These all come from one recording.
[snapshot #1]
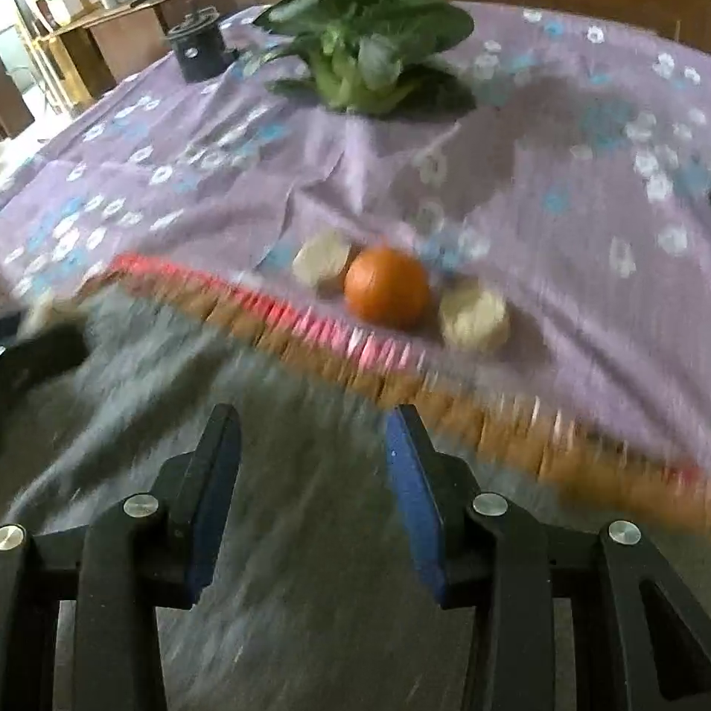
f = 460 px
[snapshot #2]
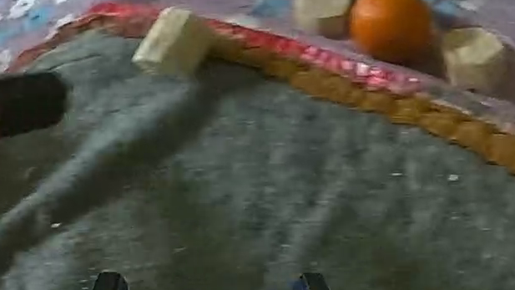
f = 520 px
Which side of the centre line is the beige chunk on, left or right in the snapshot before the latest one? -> right
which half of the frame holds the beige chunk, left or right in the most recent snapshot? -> left
